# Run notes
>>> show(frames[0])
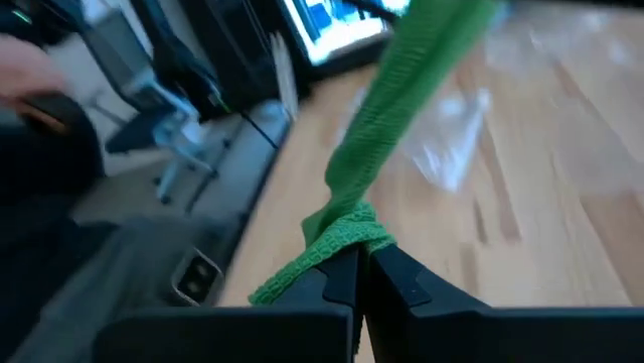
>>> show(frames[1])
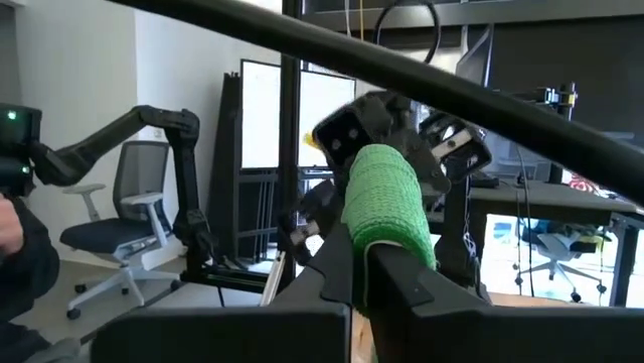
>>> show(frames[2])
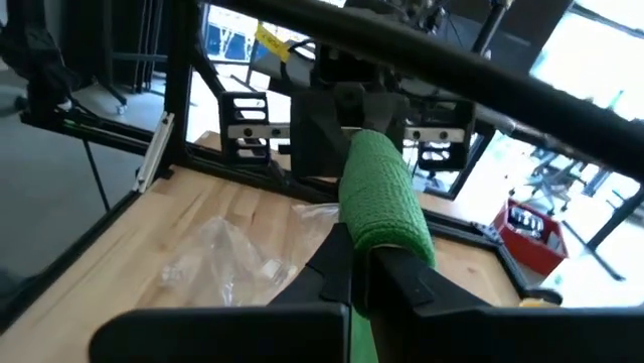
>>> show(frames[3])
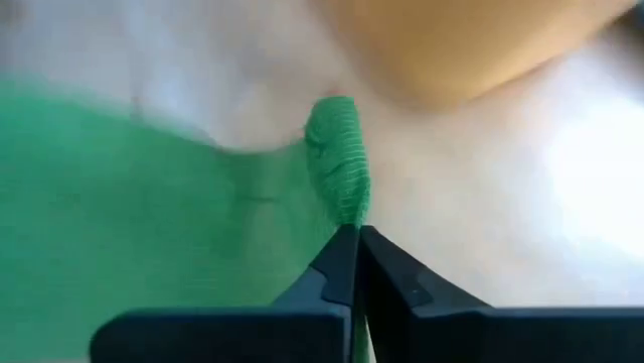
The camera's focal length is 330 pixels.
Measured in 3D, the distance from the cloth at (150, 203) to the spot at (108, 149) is 3.7 cm.
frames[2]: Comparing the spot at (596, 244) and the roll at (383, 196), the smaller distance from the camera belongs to the roll at (383, 196).
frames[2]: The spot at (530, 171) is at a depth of 344.4 cm.
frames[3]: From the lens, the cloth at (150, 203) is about 15.3 cm away.
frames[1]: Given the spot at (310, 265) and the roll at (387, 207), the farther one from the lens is the roll at (387, 207).
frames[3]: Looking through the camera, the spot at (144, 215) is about 15.1 cm away.
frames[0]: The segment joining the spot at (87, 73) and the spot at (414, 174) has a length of 280.4 cm.
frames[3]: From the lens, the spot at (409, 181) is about 17.0 cm away.
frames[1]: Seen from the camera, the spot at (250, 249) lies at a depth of 302.9 cm.
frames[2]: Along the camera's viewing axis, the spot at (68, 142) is 170.7 cm out.
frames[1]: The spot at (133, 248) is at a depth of 212.6 cm.
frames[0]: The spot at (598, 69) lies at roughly 32.6 cm from the camera.
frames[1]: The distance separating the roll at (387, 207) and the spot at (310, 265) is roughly 3.2 cm.
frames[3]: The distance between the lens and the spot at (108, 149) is 16.1 cm.
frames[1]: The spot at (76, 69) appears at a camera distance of 267.1 cm.
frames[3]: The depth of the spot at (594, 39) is 21.9 cm.
